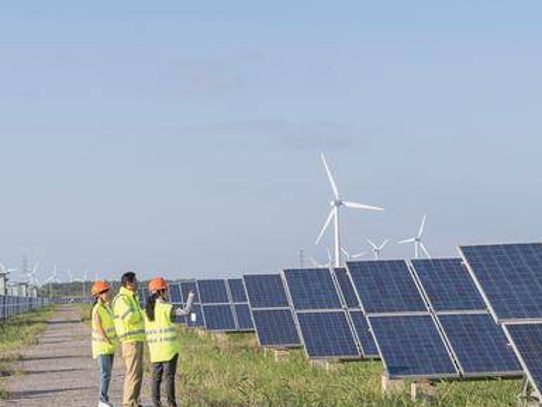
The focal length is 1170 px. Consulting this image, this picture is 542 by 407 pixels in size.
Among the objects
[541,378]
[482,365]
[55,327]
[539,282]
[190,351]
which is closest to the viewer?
[541,378]

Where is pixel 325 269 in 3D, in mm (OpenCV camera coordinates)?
(1446, 1745, 30893)

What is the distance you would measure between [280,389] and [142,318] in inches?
113

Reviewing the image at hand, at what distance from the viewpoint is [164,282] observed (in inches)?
776

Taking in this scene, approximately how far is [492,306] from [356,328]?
12544 millimetres

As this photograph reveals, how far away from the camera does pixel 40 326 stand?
69.0 m

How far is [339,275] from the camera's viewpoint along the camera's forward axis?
102 feet

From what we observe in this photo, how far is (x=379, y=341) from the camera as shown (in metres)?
19.4

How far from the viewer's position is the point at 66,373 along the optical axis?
29.8 m

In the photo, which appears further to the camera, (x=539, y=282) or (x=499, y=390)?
(x=499, y=390)

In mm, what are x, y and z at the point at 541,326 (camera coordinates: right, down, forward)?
(3053, 1383, 13087)

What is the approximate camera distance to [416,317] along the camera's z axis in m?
20.3

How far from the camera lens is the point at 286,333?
31.7 meters

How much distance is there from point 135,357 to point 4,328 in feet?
151

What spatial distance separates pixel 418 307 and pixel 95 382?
920 cm

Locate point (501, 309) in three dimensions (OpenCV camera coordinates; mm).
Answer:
(2686, 1228, 13513)

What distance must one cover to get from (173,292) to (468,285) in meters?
45.0

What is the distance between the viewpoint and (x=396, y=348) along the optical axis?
18997 millimetres

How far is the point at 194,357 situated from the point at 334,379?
31.4 ft

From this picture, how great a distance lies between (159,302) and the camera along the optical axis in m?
19.7

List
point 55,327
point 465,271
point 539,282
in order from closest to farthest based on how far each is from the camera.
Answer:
1. point 539,282
2. point 465,271
3. point 55,327

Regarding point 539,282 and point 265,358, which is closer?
point 539,282

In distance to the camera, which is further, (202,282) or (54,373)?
(202,282)
